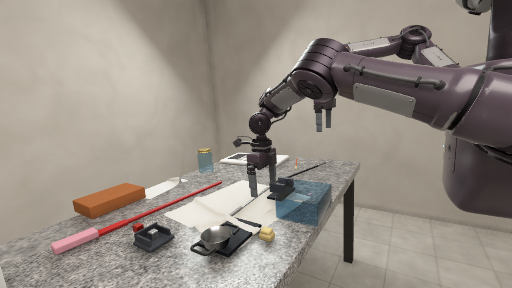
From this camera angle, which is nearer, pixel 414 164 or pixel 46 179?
pixel 46 179

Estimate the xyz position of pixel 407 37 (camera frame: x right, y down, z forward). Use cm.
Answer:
(50.4, -35.4, 78.5)

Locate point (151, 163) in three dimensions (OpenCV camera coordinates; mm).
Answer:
(-1140, 213, 2575)

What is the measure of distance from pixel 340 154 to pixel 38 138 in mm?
2660

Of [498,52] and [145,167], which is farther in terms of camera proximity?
[145,167]

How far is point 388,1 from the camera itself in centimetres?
206.0

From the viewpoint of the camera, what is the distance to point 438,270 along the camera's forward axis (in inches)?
62.46

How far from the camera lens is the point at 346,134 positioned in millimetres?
2464

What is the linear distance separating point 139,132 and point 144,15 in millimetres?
1207

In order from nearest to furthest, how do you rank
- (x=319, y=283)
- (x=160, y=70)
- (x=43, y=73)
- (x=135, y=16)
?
1. (x=319, y=283)
2. (x=43, y=73)
3. (x=135, y=16)
4. (x=160, y=70)

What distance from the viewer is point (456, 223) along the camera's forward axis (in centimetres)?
210.4

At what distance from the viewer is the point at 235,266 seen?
682 millimetres

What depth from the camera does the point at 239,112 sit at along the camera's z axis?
10.327 ft

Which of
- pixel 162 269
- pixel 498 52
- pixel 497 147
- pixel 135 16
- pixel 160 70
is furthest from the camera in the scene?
pixel 160 70

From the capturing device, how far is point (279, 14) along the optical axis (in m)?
2.601

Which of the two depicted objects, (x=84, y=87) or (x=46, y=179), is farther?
(x=84, y=87)

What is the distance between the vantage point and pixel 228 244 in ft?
2.491

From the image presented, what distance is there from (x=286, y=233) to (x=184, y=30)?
282.6 centimetres

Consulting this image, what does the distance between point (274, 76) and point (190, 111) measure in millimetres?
1140

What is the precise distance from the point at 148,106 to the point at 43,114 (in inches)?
34.59

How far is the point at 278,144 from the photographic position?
292.2cm

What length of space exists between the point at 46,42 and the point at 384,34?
2.772m

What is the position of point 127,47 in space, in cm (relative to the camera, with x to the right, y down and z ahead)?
(-125.4, -94.1, 230.4)
